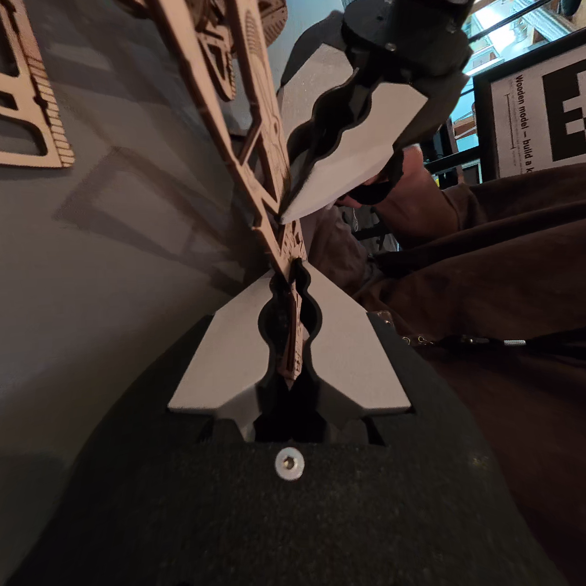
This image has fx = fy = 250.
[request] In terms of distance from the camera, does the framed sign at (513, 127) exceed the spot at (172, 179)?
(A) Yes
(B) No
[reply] (A)
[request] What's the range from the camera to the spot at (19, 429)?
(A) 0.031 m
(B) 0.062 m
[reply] (B)
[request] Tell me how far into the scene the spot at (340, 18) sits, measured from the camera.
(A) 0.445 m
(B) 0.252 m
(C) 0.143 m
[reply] (C)
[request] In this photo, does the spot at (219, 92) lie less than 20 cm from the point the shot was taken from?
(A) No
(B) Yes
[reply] (B)
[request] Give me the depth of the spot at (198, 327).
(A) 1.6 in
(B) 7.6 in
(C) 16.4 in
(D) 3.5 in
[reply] (D)
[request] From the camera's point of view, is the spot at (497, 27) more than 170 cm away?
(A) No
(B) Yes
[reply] (B)
